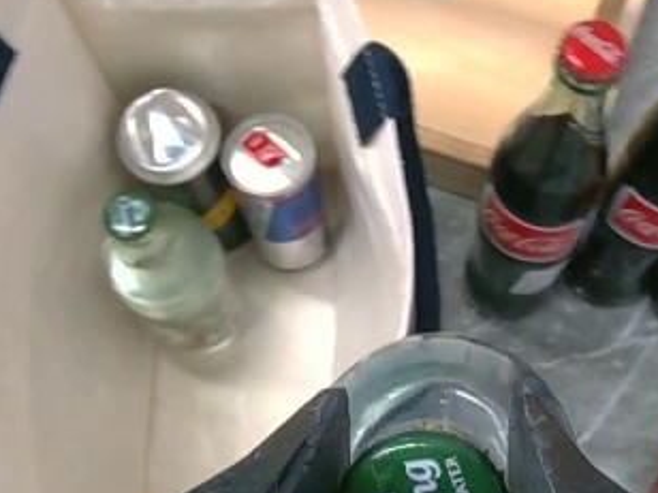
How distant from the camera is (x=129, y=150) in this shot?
1.570 feet

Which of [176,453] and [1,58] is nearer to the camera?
[1,58]

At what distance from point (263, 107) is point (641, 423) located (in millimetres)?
324

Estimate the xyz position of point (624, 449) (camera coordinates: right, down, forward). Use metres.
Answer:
(0.200, 0.137, 0.540)

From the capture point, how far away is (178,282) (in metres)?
0.478

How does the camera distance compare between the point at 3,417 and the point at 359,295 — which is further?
the point at 359,295

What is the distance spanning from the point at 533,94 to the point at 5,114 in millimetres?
384

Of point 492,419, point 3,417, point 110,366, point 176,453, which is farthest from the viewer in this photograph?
point 176,453

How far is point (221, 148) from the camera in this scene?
49.5 centimetres

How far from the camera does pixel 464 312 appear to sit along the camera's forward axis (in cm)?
58.5

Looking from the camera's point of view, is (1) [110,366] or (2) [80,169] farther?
(1) [110,366]

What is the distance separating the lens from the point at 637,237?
1.499ft

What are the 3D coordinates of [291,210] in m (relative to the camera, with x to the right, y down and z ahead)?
(-0.020, -0.021, 0.503)

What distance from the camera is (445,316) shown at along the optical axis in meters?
0.586

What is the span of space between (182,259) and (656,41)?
0.423 m

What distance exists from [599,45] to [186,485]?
38.3 centimetres

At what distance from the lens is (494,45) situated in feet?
2.153

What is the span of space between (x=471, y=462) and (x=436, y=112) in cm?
53.7

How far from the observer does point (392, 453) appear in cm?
12.4

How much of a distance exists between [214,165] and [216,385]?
0.164 metres

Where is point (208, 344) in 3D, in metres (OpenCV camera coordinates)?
(-0.077, 0.065, 0.562)

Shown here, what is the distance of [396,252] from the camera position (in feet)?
1.173

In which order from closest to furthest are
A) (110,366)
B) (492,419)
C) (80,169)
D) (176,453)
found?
(492,419)
(80,169)
(110,366)
(176,453)
